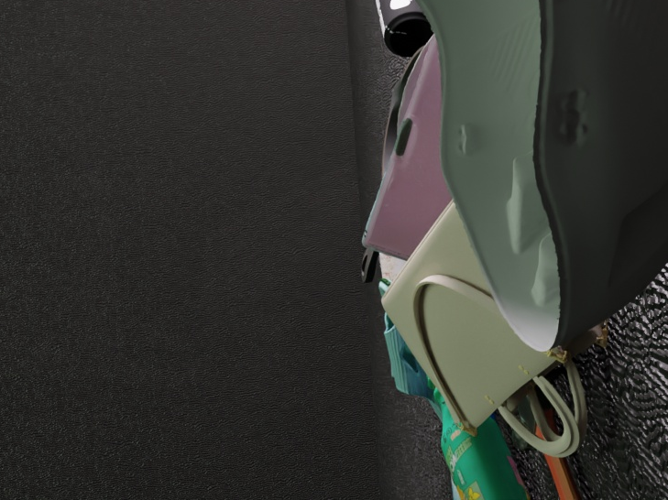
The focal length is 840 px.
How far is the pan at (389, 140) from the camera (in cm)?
112.7
